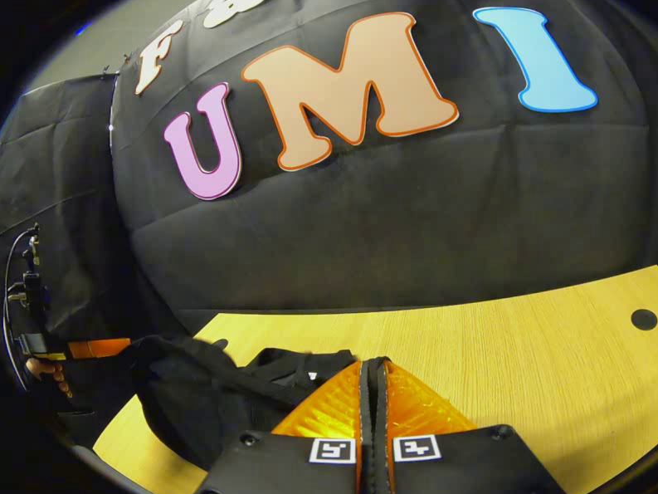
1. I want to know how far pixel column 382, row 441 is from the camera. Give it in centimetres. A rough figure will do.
about 7 centimetres
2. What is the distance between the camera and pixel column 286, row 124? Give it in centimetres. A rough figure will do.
about 50 centimetres
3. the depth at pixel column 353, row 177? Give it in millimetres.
about 496 millimetres
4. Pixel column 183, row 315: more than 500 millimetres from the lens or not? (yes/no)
yes
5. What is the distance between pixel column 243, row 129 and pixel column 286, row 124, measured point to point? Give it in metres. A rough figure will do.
about 0.12 metres
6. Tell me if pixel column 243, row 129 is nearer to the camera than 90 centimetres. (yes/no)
yes
